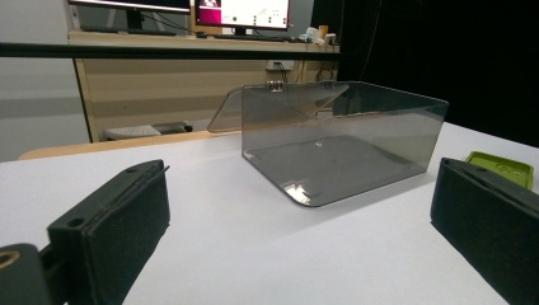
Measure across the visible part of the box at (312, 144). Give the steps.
Real size ≈ 25.7 cm
Endpoints: (242, 144), (435, 144)
Size in pixels = 435 - 242 = 193 px
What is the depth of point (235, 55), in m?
1.145
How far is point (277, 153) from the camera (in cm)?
30.3
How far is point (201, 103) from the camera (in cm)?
148.2
